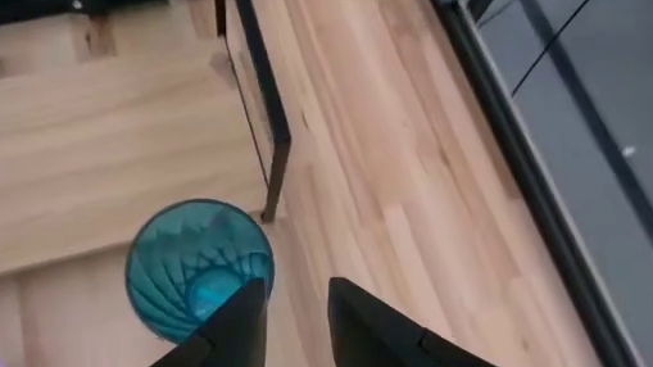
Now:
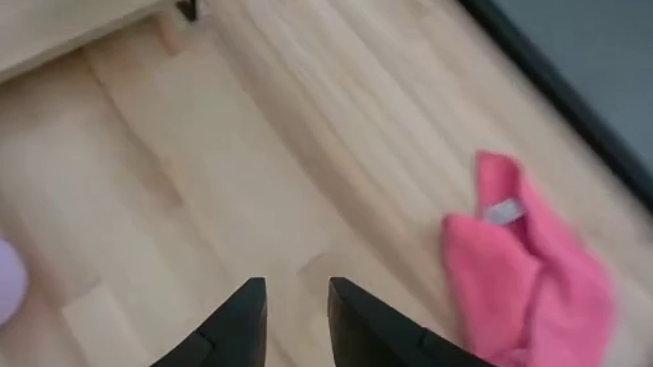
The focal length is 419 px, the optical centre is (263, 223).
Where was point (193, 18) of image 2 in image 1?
[269, 221]
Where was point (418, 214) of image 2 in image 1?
out of view
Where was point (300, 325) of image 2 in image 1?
out of view
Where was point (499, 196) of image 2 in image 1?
out of view
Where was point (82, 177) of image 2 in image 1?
[113, 360]
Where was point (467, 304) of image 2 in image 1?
out of view
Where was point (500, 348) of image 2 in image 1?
out of view
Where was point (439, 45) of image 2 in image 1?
[519, 316]
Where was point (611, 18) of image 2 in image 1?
out of view
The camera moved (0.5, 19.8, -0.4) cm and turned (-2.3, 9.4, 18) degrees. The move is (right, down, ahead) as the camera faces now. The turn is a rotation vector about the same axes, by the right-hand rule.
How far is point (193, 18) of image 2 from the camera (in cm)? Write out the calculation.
Same point in image 1: (269, 221)
Lens distortion: small
Corrected for the turn = (269, 221) rotated by (2.3, -9.4, -18) degrees = (197, 213)
Shift in y = 213 - 18 = 195 px
Pixels from centre = 213 - 223 = -10 px
Depth = (focal length × move down - pixels from centre × move ahead) / shift = (419 × 19.8 - (-10) × (-0.4)) / 195 = (8296.2 - 4) / 195 = 8292.2 / 195 = 42.5 cm
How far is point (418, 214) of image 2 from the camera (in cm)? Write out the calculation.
Same point in image 1: out of view, so can't triangulate
Depth ≈ 39.8 cm
